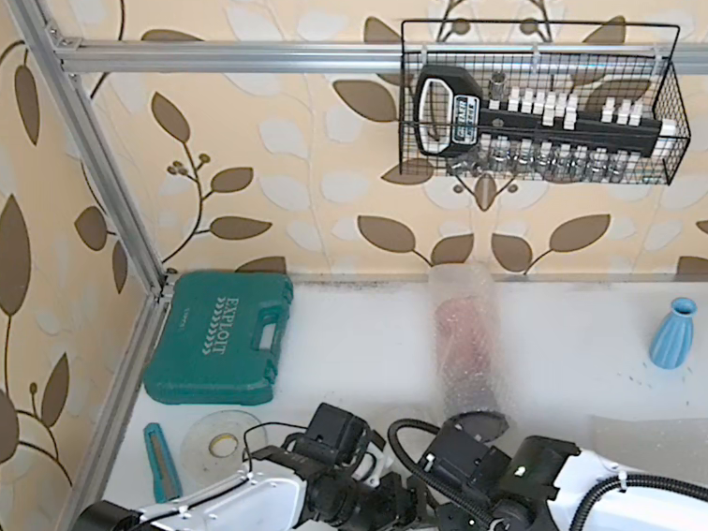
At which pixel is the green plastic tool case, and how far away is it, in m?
(219, 337), 1.083 m
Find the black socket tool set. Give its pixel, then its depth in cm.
(523, 130), 86.2 cm
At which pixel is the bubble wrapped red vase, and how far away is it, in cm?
(466, 306), 105.9 cm
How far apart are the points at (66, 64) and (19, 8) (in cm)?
8.1
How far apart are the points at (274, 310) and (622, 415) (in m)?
0.585
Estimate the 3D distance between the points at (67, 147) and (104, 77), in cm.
12.0
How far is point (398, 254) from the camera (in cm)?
122.5
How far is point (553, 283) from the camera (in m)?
1.228
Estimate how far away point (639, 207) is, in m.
1.142
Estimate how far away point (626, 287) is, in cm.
123.1
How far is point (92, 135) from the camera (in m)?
1.024
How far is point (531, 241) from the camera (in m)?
1.210
